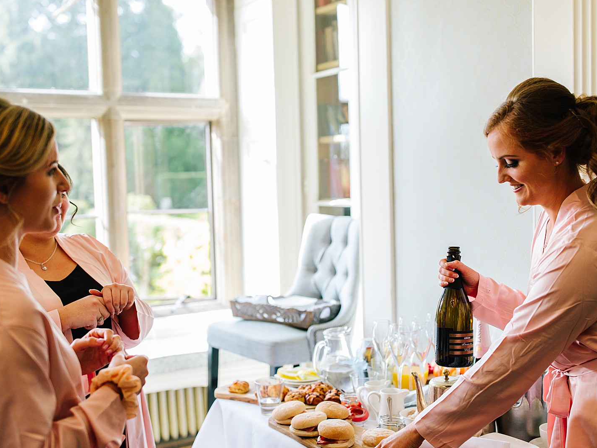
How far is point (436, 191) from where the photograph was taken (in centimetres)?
304

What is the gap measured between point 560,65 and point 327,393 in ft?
4.82

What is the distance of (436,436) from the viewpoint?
1.40 m

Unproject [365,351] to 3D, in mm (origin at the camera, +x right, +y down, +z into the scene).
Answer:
(236, 452, 2258)

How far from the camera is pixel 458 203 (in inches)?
116

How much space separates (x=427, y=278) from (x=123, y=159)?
7.49ft

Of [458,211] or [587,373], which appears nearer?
[587,373]

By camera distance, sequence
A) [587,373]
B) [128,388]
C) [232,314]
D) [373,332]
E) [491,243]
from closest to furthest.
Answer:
[128,388], [587,373], [373,332], [491,243], [232,314]

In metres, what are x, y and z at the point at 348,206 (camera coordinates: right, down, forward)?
(0.31, -0.11, 3.98)

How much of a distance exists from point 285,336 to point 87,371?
201 centimetres

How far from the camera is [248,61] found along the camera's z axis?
450cm

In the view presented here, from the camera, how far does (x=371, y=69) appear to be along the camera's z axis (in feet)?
11.1

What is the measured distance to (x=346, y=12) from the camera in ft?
12.8

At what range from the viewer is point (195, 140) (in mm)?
4628

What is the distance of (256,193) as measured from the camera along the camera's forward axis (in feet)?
14.8

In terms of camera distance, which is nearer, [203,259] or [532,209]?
[532,209]

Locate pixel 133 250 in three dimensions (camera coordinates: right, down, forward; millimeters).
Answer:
(-1156, 184, 4464)

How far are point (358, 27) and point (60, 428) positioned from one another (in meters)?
2.94

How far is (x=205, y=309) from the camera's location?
4.66 metres

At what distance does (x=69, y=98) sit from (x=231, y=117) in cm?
112

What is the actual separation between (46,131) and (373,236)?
253 centimetres

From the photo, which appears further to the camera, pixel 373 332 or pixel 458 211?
pixel 458 211

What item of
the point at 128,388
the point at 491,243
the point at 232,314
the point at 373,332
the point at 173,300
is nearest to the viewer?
the point at 128,388
